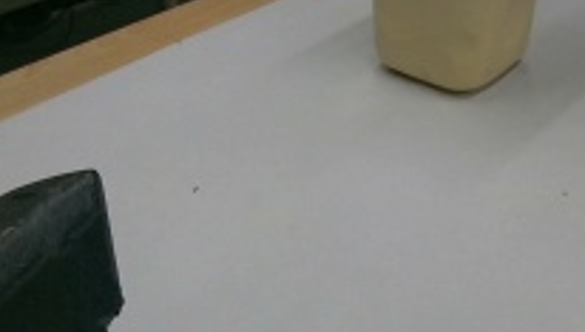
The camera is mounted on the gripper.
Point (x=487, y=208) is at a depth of 28.9 cm.
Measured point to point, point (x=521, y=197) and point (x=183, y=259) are 16.3 cm apart.
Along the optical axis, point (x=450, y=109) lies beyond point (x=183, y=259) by 8.3 cm.
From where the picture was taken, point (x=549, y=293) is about 24.3 cm away.
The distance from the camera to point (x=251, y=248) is 28.4 cm.
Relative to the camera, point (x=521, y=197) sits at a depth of 29.3 cm.
